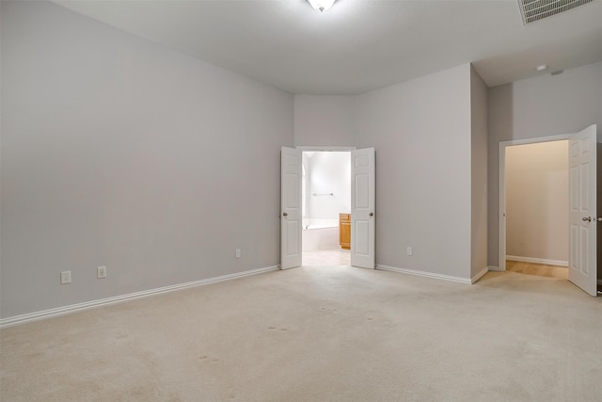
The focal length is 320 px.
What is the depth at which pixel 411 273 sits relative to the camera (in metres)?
4.87

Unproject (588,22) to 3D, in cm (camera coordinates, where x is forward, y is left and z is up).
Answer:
(332, -302, 188)

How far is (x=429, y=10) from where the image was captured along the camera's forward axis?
3104mm

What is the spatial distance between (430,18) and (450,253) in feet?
9.86

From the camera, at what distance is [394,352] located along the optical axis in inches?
90.2

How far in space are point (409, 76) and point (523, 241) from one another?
3.75 meters

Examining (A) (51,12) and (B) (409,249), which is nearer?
(A) (51,12)

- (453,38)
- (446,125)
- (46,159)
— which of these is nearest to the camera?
(46,159)

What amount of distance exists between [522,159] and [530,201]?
789 mm

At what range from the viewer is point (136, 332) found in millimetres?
2658

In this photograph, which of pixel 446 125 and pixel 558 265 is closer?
pixel 446 125

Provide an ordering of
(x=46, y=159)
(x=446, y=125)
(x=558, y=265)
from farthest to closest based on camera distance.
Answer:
(x=558, y=265) → (x=446, y=125) → (x=46, y=159)

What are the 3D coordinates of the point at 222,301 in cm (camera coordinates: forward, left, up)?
(349, 87, -111)

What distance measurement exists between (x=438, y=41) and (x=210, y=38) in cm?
266

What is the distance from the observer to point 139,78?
143 inches

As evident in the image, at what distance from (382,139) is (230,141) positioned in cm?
248

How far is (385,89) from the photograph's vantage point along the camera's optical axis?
206 inches

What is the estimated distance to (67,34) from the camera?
3117 millimetres

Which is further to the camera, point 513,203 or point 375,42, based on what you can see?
point 513,203

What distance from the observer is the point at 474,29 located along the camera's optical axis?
345cm

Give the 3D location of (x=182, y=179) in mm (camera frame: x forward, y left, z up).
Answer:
(4000, 1494, 274)

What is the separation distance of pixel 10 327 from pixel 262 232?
3034mm

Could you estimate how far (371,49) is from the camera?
390 centimetres
